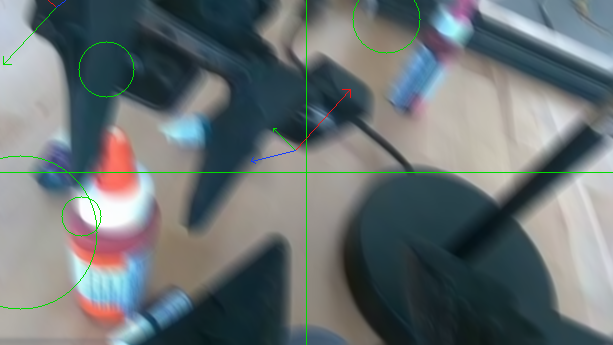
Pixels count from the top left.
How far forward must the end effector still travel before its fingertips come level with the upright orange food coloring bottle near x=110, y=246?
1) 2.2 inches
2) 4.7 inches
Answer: 1)
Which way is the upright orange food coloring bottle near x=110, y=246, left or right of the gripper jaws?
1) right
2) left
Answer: 2)
